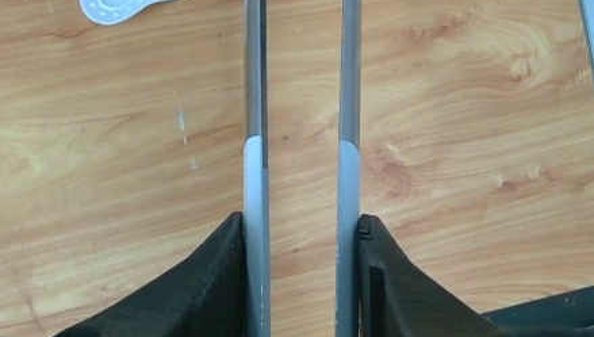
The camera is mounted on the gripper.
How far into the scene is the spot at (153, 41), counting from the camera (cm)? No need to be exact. The depth is 40cm.
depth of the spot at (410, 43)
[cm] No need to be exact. That's 40cm.
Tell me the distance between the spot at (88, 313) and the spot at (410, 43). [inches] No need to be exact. ~11in
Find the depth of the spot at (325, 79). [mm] Around 399mm.
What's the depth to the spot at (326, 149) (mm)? It's 401mm away.
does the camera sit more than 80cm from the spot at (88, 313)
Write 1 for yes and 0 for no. 0
